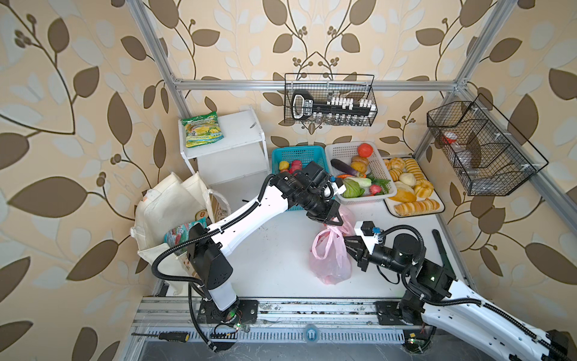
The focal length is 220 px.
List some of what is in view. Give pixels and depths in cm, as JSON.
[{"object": "purple eggplant", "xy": [349, 170], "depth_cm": 110.9}, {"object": "green snack bag", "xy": [202, 130], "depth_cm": 80.4}, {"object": "black wire basket with bottles", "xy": [310, 100], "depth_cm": 83.0}, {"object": "white two-tier shelf", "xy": [218, 147], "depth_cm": 80.4}, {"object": "bread tray", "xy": [416, 195], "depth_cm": 103.3}, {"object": "black yellow screwdriver", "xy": [177, 337], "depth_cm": 68.9}]
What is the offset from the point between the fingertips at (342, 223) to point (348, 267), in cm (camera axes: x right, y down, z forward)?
1.6, 13.5, -0.7
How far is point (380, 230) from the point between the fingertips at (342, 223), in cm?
14.4
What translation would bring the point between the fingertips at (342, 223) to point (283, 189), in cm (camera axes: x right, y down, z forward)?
-17.5, -11.6, -17.2
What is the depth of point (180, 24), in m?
0.785
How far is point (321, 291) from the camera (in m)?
0.813
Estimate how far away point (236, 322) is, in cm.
72.8
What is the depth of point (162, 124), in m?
0.866
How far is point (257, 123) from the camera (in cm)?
84.9
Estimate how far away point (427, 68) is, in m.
0.897
